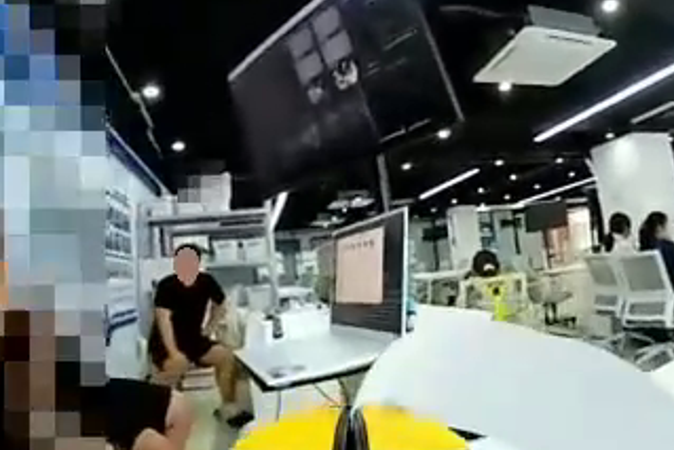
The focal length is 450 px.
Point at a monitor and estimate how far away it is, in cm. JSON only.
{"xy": [372, 246], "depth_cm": 87.7}
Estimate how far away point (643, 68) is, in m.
3.730
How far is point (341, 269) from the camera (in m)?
1.005
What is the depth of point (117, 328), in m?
3.254
